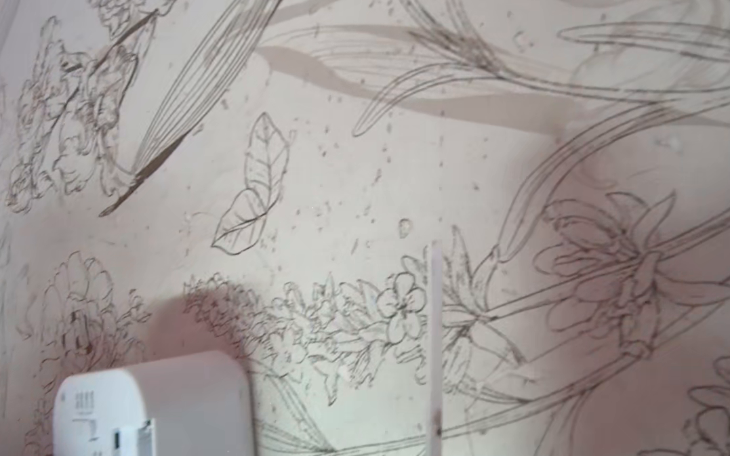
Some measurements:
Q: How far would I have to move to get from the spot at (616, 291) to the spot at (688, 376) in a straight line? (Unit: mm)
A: Approximately 26 mm.
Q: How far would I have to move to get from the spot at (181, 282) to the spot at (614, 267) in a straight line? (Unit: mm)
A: Approximately 209 mm.
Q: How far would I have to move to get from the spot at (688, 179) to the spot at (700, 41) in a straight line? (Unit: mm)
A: Approximately 34 mm.
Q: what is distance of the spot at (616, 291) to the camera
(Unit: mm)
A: Estimated at 117 mm.
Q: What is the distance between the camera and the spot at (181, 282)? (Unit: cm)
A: The spot at (181, 282) sits about 25.0 cm away.
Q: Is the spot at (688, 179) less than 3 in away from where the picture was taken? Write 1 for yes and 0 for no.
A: 0
